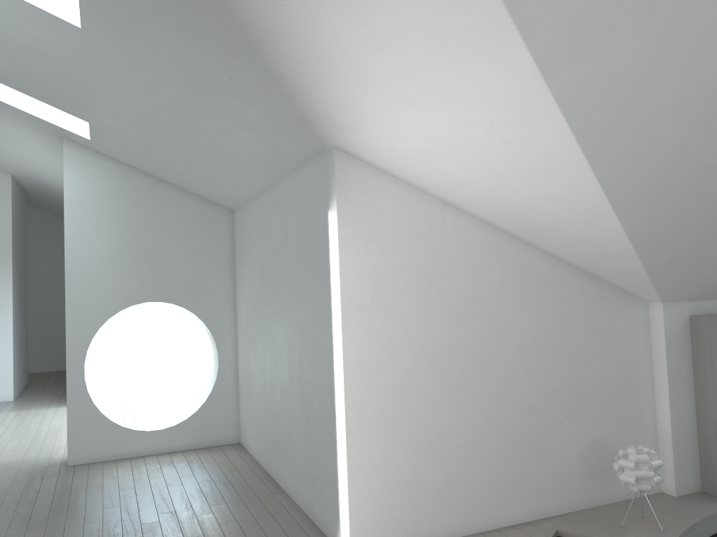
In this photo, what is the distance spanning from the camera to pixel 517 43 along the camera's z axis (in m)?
2.32

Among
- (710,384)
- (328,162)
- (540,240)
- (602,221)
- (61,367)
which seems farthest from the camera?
(61,367)

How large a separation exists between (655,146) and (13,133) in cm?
691

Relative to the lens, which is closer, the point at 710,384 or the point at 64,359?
the point at 710,384

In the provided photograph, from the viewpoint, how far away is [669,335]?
481 cm

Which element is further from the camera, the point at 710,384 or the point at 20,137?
the point at 20,137

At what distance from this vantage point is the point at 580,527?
422cm

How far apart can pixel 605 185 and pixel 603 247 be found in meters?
0.95

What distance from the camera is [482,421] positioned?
168 inches

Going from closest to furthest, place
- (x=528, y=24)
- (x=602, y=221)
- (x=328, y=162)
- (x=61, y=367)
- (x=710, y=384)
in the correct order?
(x=528, y=24)
(x=602, y=221)
(x=328, y=162)
(x=710, y=384)
(x=61, y=367)

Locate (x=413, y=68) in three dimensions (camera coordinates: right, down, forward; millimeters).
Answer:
(243, -805, 2745)

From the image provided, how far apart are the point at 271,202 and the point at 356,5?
10.5 feet

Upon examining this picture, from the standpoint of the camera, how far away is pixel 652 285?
4.49 m

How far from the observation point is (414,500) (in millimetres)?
4038

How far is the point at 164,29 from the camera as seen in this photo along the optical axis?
323 cm

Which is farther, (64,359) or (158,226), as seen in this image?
(64,359)

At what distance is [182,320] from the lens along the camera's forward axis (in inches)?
418

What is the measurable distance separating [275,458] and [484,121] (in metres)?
3.77

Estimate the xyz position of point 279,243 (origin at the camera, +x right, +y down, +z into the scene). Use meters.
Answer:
(-0.68, -0.05, 5.28)

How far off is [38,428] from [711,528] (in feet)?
25.3

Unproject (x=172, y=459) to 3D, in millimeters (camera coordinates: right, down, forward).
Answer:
(-1910, 2152, 6377)

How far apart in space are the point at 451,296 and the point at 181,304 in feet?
11.9

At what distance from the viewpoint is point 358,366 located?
3.95m
